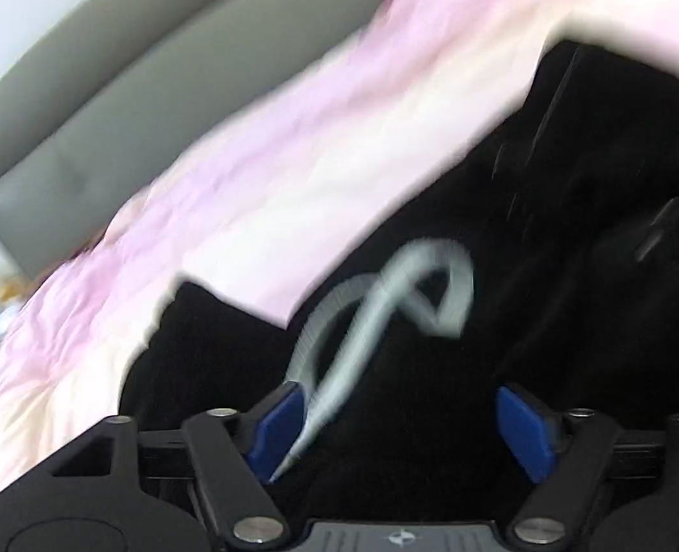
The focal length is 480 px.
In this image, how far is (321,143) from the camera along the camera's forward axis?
1.851 ft

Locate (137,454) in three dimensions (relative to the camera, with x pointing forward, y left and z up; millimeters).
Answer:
(83, 41, -34)

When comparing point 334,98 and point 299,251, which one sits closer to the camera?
point 299,251

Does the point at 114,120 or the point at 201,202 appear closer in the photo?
the point at 201,202

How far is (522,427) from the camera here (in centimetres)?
11.2

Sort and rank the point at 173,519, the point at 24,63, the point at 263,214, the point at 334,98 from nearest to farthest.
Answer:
the point at 173,519
the point at 263,214
the point at 334,98
the point at 24,63

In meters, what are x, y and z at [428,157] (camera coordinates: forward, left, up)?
(0.420, -0.080, 0.108)

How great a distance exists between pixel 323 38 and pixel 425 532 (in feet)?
3.547

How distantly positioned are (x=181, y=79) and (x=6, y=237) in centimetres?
61.1

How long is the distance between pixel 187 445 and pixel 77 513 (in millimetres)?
32

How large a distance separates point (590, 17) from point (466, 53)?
17.0cm

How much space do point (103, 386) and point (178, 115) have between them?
0.714m

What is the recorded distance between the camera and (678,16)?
0.382 m

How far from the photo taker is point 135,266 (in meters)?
0.627

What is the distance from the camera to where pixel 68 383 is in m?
0.520

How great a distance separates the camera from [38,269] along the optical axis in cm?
104.7

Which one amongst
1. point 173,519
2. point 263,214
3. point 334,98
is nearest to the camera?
point 173,519

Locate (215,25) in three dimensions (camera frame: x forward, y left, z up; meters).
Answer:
(0.961, 0.298, 0.568)

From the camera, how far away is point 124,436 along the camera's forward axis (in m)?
0.089

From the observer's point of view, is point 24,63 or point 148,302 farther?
point 24,63

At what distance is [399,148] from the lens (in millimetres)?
457

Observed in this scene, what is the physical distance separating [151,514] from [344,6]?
1115 millimetres

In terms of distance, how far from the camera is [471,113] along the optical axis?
437mm
